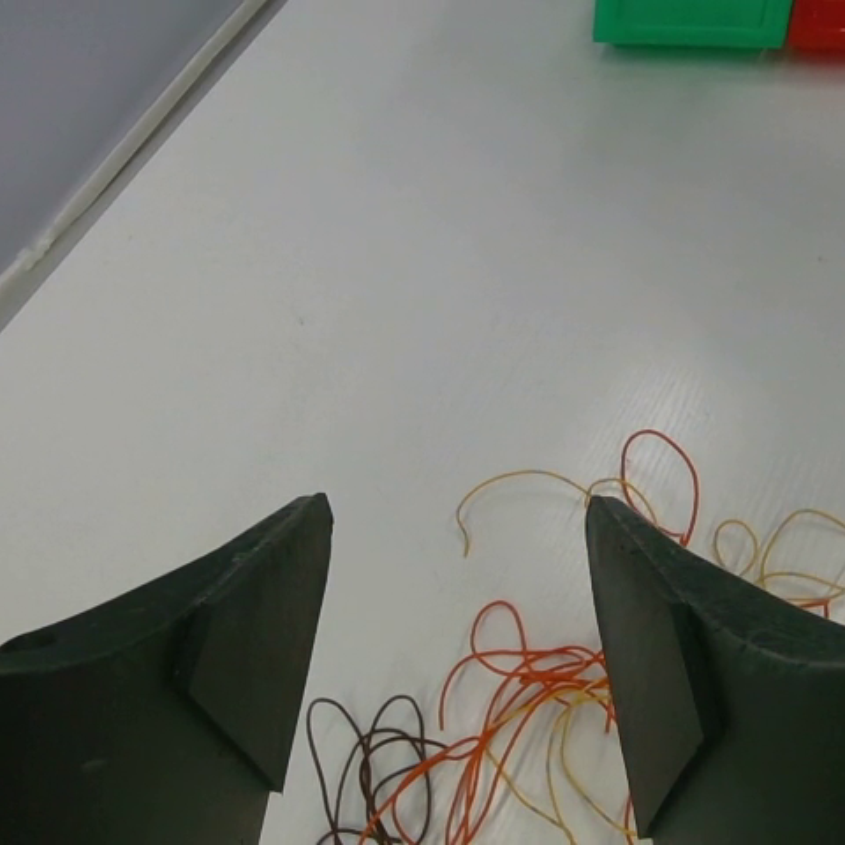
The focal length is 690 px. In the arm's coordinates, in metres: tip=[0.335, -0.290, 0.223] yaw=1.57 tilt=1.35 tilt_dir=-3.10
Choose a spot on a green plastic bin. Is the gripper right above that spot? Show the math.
Green plastic bin: pixel (750, 25)
Where the gripper would land: (543, 650)
Offset right in the image ≈ 0.149 m
Offset up in the image ≈ 0.363 m
Image right, in the arm's axes = (cos(yaw), sin(yaw)) = (cos(1.57), sin(1.57)) = (0.001, 1.000)
Image up, in the arm's axes = (-sin(yaw), cos(yaw)) = (-1.000, 0.001)
Move = offset right × image right + offset up × image up = 0.149 × (0.001, 1.000) + 0.363 × (-1.000, 0.001) = (-0.363, 0.149) m
Goal = tip + move = (0.335, -0.290) + (-0.363, 0.149) = (-0.028, -0.141) m
Length of the move = √((-0.363)² + 0.149²) = 0.392 m
Lined up (within 0.02 m)? 0.392 ≥ 0.02, so no
